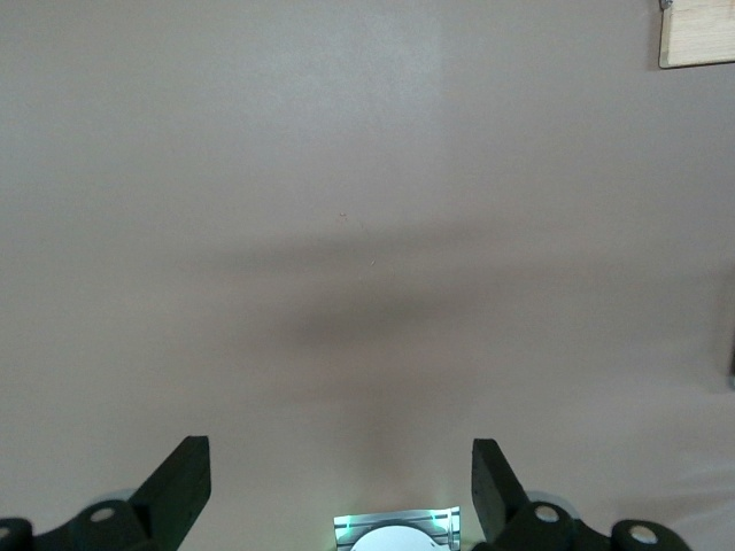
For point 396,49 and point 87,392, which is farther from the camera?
point 87,392
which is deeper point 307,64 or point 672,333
point 672,333
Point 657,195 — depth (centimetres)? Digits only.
54.7
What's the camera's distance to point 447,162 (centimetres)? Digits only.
52.6
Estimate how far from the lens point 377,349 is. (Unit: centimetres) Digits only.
59.2
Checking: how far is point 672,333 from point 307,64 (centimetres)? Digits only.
58.6
